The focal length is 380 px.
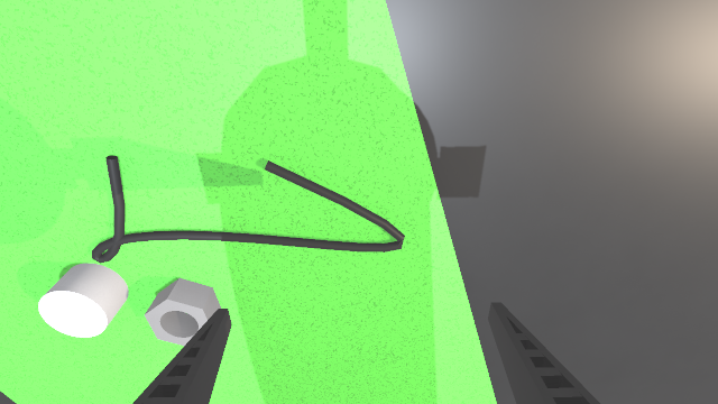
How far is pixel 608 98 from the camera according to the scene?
16.9 centimetres

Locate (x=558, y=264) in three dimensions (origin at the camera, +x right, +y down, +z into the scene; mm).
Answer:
(111, 35, 214)

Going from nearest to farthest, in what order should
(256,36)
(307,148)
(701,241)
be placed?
(256,36), (307,148), (701,241)

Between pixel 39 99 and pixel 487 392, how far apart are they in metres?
0.30

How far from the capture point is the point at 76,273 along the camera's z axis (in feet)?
0.66

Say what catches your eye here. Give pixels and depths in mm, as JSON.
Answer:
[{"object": "cylinder", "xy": [84, 300], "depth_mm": 192}, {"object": "nut", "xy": [182, 300], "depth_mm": 202}]

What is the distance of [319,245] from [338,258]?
0.02 metres

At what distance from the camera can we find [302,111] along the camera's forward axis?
0.17 m

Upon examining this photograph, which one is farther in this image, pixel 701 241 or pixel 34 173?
pixel 701 241

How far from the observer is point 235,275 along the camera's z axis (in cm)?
21.3

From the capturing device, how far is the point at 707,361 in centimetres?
25.5

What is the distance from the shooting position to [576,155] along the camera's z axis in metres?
0.18

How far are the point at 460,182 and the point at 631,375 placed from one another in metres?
0.20

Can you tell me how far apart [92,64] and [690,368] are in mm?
386

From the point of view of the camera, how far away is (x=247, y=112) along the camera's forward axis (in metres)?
0.17

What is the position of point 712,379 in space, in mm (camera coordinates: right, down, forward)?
(244, 122, 264)

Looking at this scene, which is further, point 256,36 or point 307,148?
point 307,148

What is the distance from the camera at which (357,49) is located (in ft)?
0.51
